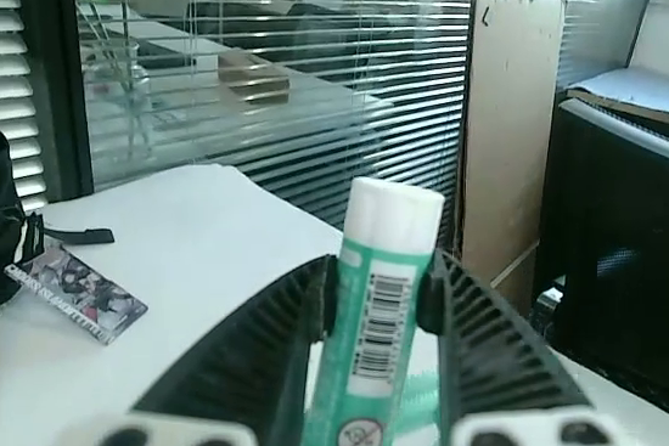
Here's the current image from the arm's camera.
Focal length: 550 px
**Which of the small printed card @ column 74, row 295 and the glue stick @ column 374, row 344 is at the greater distance from the camera?
Options: the glue stick | the small printed card**
the small printed card

